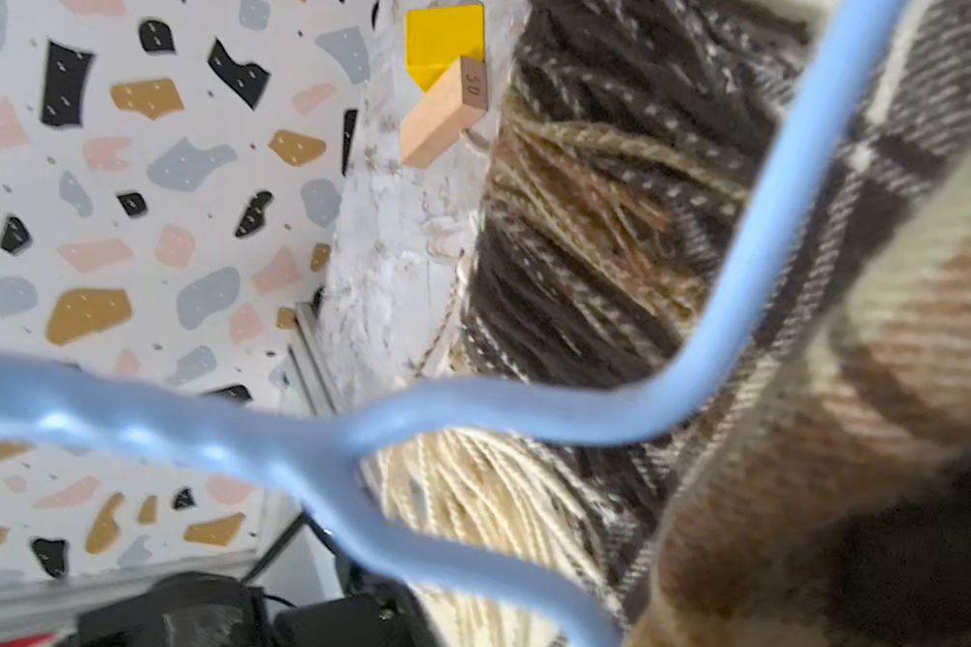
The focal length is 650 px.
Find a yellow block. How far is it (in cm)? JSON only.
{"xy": [444, 35], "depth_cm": 33.3}
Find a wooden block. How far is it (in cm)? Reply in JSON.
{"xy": [451, 108], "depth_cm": 32.9}
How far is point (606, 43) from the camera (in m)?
0.173
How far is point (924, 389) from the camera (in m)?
0.072
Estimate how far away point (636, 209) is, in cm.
16.8
